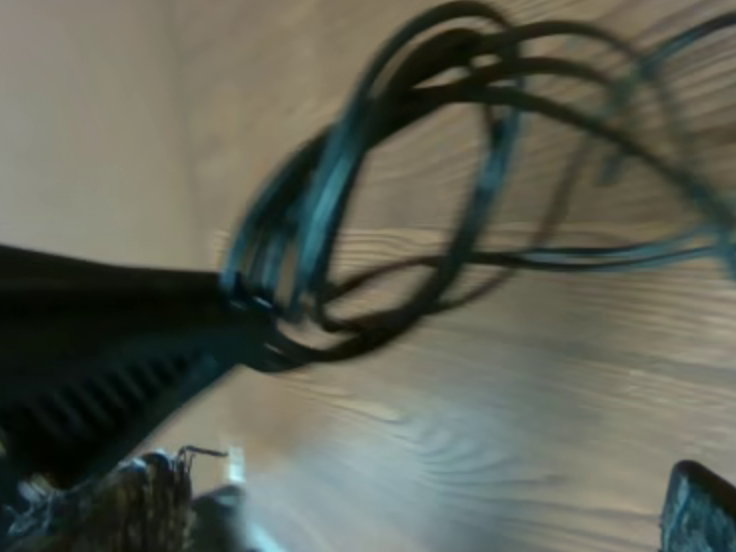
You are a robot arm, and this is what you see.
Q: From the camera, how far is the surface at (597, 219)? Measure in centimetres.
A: Around 35.6 cm
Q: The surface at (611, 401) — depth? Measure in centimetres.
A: Around 37.1 cm
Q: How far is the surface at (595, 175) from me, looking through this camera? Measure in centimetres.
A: Around 35.2 cm
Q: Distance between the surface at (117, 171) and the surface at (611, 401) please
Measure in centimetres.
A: Around 74.0 cm
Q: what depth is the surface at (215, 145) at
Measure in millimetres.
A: Around 856 mm
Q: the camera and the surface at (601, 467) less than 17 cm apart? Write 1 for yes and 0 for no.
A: 0
